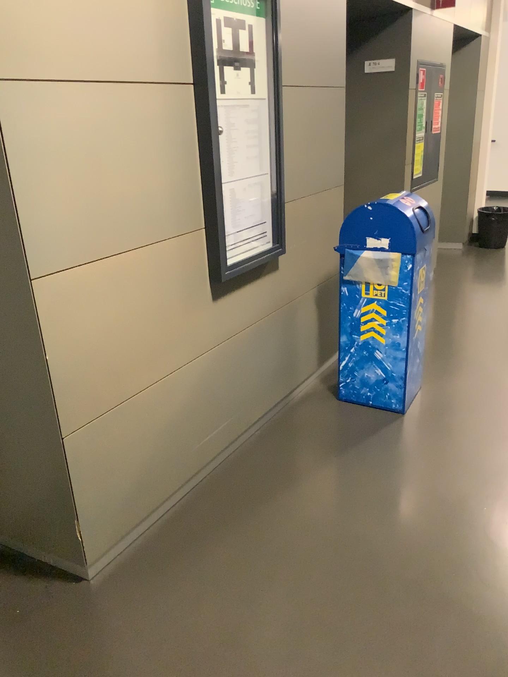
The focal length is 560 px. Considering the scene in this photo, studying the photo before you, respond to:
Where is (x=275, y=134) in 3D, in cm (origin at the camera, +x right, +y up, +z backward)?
(10, 89, -255)

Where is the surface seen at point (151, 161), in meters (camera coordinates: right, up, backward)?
(-0.34, 0.57, -1.88)

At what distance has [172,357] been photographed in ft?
7.10

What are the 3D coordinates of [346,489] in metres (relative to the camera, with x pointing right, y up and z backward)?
(0.39, -0.66, -2.36)

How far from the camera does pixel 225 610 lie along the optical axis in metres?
1.80

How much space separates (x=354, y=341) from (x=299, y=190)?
2.67 feet

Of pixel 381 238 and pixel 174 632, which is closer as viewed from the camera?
pixel 174 632

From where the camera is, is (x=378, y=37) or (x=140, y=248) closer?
(x=140, y=248)

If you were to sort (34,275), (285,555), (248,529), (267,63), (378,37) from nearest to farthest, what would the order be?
(34,275), (285,555), (248,529), (267,63), (378,37)

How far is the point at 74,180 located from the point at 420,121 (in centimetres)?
355

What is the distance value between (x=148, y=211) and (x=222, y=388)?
92cm

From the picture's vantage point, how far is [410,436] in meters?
2.72

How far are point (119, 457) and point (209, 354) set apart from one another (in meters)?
0.59

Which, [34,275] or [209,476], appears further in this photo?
[209,476]

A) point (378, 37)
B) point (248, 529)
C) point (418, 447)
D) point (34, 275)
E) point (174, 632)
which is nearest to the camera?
point (34, 275)

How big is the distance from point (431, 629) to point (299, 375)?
160cm

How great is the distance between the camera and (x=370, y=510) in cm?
222

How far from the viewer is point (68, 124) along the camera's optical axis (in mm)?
1576

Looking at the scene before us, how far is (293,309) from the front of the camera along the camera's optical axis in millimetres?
2953

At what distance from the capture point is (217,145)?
7.01ft

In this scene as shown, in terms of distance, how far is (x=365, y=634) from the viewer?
170 cm

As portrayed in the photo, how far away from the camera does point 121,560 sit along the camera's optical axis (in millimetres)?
2023

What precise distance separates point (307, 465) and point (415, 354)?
0.89 meters
